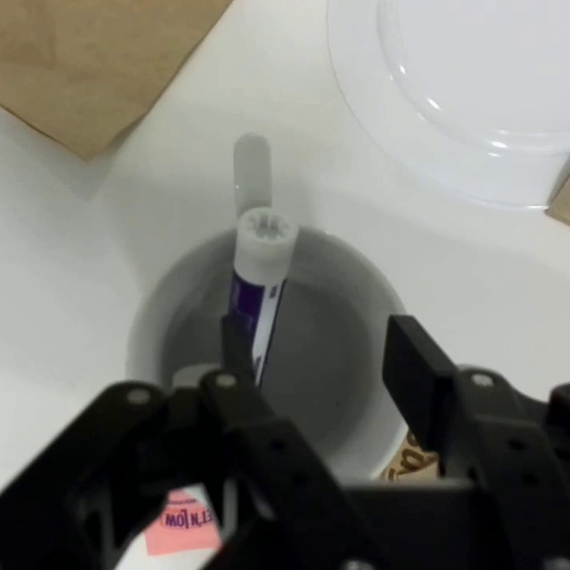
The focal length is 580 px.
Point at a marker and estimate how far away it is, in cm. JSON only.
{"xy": [267, 230], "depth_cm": 17.4}
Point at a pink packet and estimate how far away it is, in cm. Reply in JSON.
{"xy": [183, 531], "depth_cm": 26.4}
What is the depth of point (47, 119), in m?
0.29
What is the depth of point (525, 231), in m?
0.29
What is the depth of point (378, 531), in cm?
8.3
